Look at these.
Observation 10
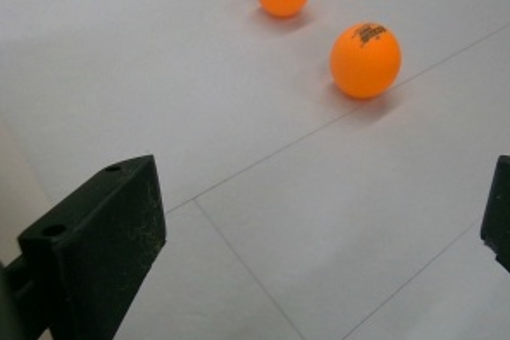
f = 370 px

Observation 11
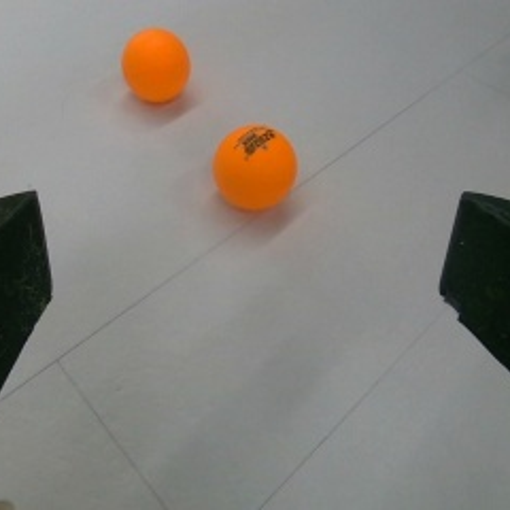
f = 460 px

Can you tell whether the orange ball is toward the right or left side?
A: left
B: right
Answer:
A
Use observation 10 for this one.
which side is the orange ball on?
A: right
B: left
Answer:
A
